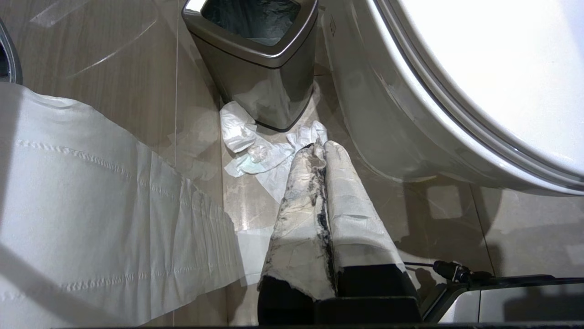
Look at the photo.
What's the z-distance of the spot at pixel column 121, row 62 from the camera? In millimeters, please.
In this image, the depth of the spot at pixel column 121, row 62 is roughly 342 mm.
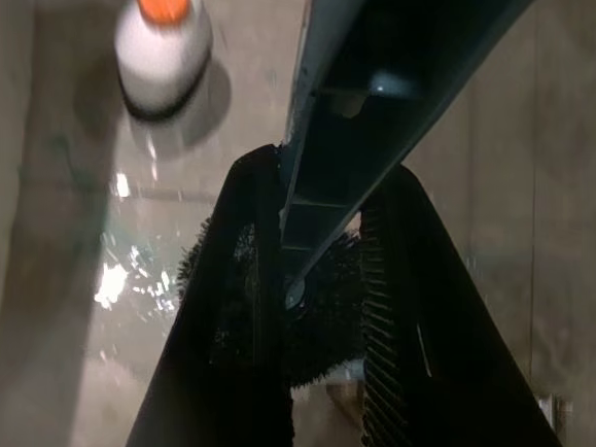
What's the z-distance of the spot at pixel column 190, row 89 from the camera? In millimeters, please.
In this image, the depth of the spot at pixel column 190, row 89 is roughly 492 mm.
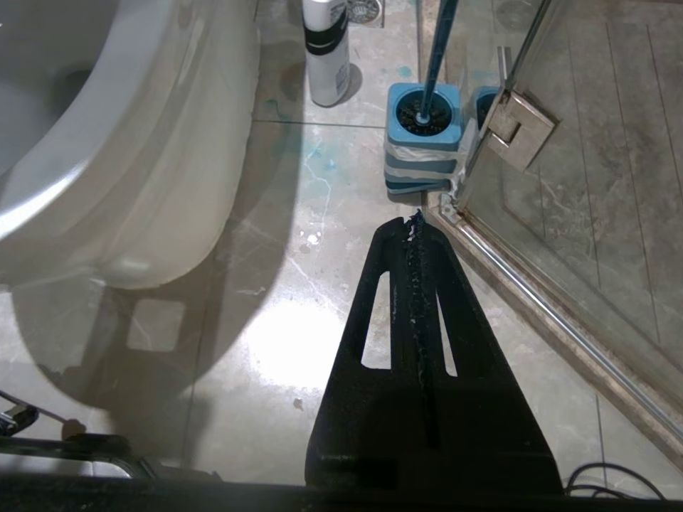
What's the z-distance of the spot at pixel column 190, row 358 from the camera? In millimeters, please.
In this image, the depth of the spot at pixel column 190, row 358 is roughly 704 mm.
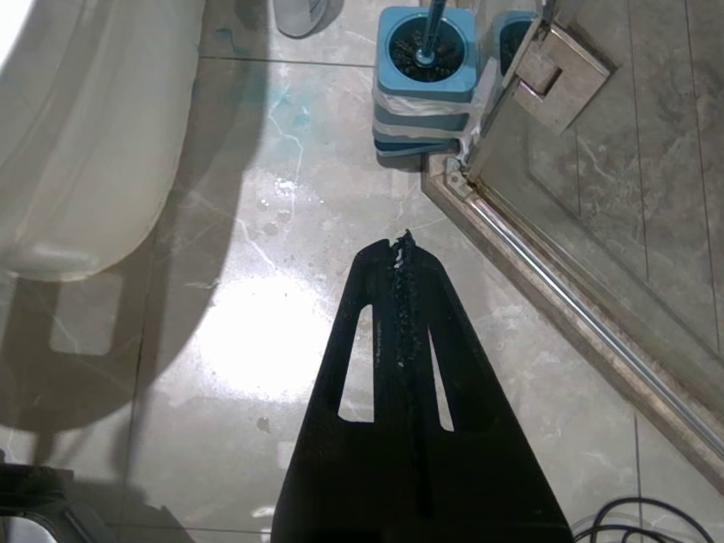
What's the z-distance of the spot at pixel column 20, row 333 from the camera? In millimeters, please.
In this image, the depth of the spot at pixel column 20, row 333 is roughly 661 mm.
